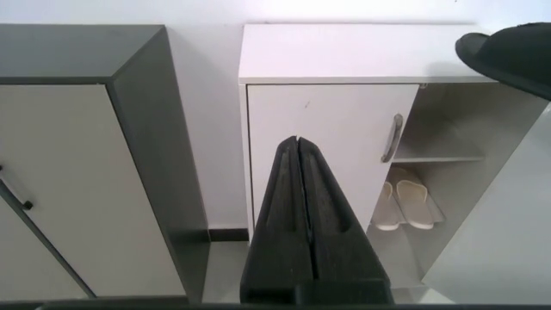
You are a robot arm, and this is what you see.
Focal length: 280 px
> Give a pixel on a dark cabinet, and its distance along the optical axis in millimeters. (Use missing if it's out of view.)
(77, 52), 388 mm
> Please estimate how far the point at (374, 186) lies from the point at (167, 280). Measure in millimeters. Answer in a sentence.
That's roughly 480 mm.
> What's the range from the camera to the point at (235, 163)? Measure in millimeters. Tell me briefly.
Roughly 705 mm from the viewpoint.
